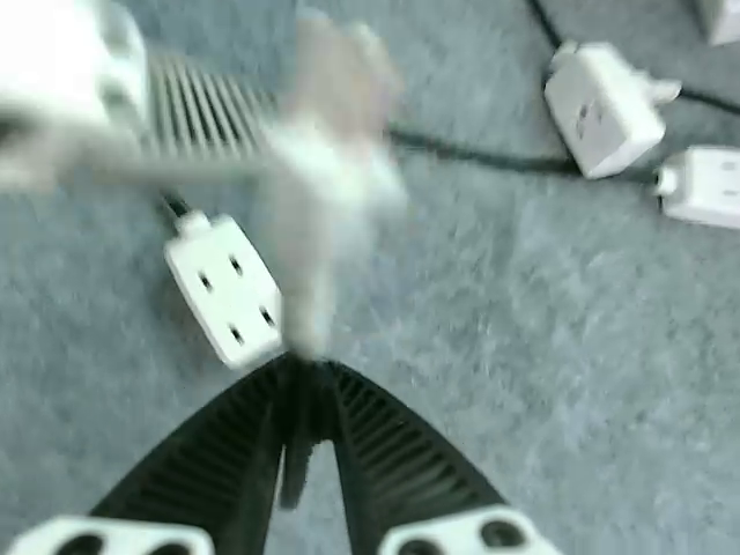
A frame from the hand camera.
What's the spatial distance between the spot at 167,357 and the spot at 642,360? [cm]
20.6

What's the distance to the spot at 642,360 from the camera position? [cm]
23.9

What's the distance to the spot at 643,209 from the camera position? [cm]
25.4

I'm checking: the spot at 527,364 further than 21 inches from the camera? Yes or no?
no

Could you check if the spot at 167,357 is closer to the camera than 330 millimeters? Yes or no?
yes

